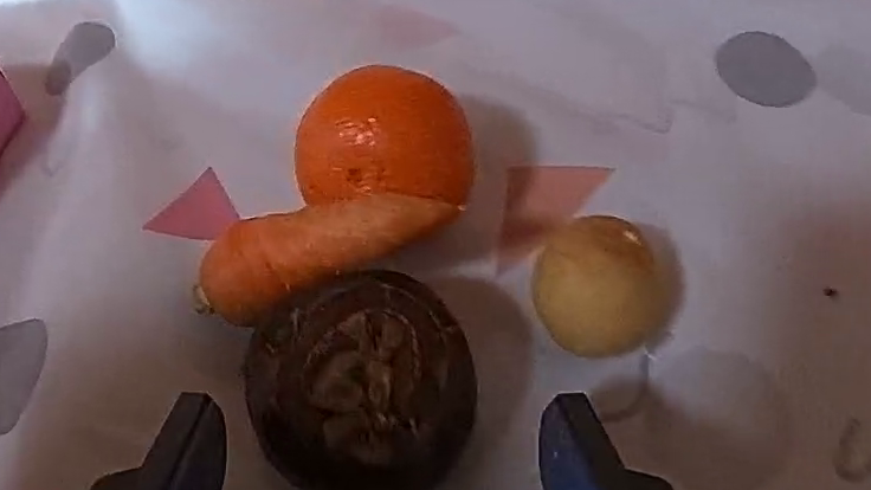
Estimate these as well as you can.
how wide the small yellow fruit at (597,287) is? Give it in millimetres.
I'd estimate 25 millimetres.

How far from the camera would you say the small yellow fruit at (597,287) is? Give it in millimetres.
Close to 130 millimetres.

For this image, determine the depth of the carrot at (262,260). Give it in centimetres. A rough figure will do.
Roughly 14 centimetres.

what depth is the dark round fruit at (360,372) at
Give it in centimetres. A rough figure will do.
12 centimetres.

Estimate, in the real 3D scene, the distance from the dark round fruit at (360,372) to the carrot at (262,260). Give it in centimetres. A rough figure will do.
3 centimetres or so.

